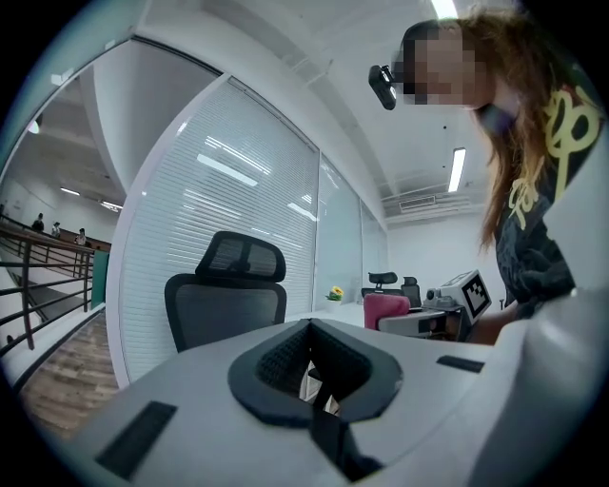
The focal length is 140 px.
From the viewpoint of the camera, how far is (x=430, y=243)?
309.4cm

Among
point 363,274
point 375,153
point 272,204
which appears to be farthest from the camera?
point 375,153

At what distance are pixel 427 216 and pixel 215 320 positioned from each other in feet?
14.444

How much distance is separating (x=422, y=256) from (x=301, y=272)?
375.0cm

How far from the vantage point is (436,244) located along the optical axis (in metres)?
3.002

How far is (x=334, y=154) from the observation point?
1.637m

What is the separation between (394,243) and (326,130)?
334.0 centimetres

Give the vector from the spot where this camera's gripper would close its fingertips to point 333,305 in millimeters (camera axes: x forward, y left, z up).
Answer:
(894, -189, -397)

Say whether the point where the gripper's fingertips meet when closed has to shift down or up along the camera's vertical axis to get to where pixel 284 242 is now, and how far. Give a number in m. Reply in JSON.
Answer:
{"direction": "up", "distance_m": 0.072}

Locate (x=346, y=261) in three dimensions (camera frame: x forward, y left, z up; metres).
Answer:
(1.550, -0.443, -0.179)

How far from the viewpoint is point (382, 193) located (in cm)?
353.3

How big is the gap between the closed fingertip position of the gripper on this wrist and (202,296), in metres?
0.526

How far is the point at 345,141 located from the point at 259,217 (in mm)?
2258

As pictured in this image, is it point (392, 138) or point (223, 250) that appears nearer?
point (223, 250)

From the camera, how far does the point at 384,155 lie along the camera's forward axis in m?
2.409

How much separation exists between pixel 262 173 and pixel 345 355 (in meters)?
0.958

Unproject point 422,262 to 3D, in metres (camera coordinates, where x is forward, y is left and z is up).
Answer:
(3.121, -3.014, -0.443)

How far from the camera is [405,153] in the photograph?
2.247 meters

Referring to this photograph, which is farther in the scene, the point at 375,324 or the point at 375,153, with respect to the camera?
the point at 375,153

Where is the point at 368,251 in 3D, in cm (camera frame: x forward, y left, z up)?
(222.4, -100.6, -10.7)

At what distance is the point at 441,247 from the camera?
291.7cm

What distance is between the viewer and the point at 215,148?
59.5 cm

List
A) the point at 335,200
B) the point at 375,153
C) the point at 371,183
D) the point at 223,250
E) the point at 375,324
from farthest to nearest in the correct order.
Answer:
the point at 371,183 > the point at 375,153 > the point at 335,200 > the point at 223,250 > the point at 375,324

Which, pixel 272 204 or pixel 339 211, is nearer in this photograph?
pixel 272 204

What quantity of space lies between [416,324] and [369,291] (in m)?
1.610

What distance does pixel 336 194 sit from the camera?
1.544 metres

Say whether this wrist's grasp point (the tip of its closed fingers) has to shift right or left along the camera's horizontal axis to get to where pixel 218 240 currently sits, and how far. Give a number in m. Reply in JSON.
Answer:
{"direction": "left", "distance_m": 0.297}
